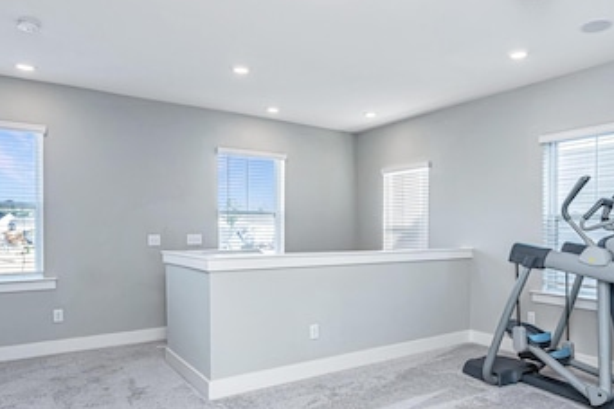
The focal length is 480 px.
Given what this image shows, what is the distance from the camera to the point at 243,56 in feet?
13.2

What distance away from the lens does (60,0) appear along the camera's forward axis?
3.23 m

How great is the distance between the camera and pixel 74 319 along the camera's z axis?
198 inches

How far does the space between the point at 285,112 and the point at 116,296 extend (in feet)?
8.82

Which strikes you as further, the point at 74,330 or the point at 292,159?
the point at 292,159

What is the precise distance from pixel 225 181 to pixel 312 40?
2.58 metres

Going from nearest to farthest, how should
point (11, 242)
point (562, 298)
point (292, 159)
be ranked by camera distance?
point (562, 298) < point (11, 242) < point (292, 159)

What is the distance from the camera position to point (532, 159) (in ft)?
14.0

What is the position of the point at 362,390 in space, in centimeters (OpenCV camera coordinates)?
(43, 139, 350)

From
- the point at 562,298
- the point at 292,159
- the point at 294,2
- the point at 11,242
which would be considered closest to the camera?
the point at 294,2

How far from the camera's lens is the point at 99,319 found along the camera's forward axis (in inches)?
203

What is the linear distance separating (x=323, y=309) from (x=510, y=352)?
1.90 meters

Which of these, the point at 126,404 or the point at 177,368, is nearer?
the point at 126,404

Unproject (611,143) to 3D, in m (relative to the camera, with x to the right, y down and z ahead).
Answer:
(2.49, -0.50, 3.68)

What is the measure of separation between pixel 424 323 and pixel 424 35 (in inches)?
104

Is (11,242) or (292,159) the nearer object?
(11,242)

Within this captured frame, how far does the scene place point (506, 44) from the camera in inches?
136

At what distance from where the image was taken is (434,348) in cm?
457

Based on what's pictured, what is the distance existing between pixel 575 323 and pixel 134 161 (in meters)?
4.56

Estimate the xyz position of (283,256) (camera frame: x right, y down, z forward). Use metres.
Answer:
(-0.15, 0.42, 3.80)

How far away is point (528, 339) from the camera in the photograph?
343 cm

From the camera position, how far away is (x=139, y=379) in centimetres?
400

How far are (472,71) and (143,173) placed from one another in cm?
348
